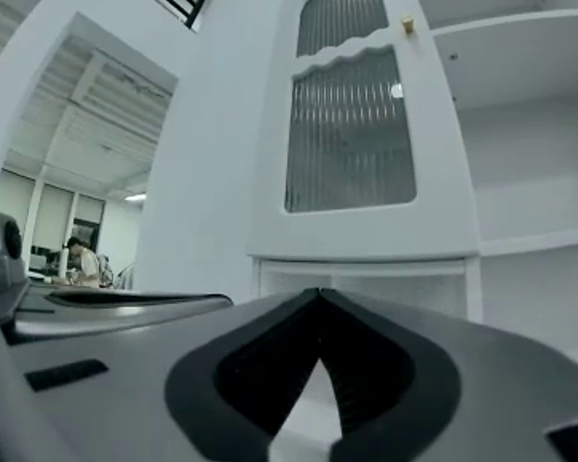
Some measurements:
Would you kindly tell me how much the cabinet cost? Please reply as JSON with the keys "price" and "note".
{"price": null, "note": "The photo does not show what the cabinet cost, so I can't tell."}
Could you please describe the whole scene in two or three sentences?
The photo looks up from between dark gripper fingers towards a tall white cabinet with a ribbed glass door and open shelves on the right. On the left, an opening in a pale wall leads to a bright room, where a person is looking down near some windows.
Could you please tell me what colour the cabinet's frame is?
The cabinet's frame is white.
If I'm looking through this camera, how far away is the point at (422, 256), in millimeters? Answer in JSON.
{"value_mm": 230}
Range to the small knob seen at (407, 26), in millimeters? Answer in JSON.
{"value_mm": 235}
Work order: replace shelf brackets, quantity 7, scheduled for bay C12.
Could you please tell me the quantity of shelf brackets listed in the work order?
The work order lists a quantity of 7 shelf brackets.
What's the depth of the point at (170, 139) in this frame, in millimeters? Answer in JSON.
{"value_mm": 1201}
